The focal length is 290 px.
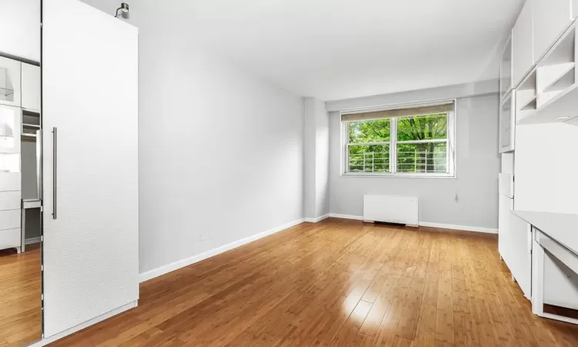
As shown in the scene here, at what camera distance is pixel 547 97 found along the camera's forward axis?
2.18m

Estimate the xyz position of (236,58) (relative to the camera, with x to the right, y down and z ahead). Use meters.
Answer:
(-0.72, -1.59, 3.97)

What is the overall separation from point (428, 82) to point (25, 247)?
18.8 feet

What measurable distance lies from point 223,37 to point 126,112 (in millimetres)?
1627

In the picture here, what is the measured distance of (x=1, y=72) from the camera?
1687mm

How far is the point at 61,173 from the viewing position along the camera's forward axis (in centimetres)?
193

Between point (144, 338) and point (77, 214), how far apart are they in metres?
0.97

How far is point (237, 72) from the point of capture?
423 centimetres

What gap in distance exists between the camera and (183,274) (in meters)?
3.12

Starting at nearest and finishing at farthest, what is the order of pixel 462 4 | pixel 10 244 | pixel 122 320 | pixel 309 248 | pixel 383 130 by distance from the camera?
1. pixel 10 244
2. pixel 122 320
3. pixel 462 4
4. pixel 309 248
5. pixel 383 130

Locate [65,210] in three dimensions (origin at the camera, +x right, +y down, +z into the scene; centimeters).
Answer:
(-152, 25, 195)

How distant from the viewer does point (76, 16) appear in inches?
78.1

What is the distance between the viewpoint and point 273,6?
2723 mm

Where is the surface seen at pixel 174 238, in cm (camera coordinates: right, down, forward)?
(-130, 74, 327)

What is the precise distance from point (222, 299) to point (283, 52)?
3011mm

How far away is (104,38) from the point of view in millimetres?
2148

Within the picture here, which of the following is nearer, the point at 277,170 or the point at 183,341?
the point at 183,341

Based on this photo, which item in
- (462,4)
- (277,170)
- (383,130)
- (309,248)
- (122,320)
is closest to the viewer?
(122,320)

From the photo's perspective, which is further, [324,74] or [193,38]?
[324,74]

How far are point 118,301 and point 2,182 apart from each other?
116 cm

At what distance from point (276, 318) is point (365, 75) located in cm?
390

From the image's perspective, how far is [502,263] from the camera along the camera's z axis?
3.54 metres
